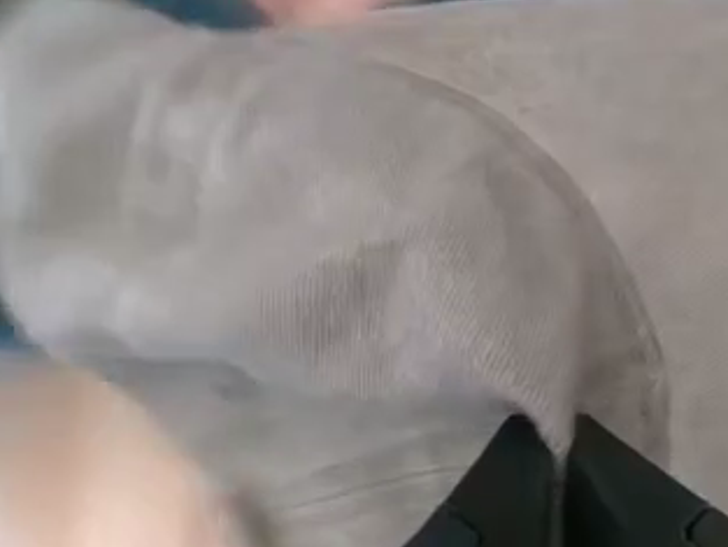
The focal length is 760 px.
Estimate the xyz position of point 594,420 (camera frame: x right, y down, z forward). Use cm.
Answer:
(3.2, 2.1, 10.2)

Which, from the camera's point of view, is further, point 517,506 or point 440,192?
point 440,192

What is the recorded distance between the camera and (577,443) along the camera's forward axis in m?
0.090

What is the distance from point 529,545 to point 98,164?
101 millimetres

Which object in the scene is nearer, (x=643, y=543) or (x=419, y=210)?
(x=643, y=543)

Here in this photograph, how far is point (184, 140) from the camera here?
13.4 cm

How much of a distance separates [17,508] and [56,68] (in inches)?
12.09

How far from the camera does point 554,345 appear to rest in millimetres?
104

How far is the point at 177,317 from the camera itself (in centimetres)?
12.3

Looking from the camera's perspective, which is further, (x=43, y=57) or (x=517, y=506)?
(x=43, y=57)

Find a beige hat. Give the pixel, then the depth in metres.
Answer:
[503,247], 0.112 metres

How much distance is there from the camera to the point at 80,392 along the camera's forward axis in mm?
380

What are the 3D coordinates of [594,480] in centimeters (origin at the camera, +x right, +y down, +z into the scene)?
(2.5, 2.3, 7.9)

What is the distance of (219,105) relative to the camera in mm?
134

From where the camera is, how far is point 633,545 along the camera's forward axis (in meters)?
0.064

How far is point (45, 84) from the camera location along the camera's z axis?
0.144 m

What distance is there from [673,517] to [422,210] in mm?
61
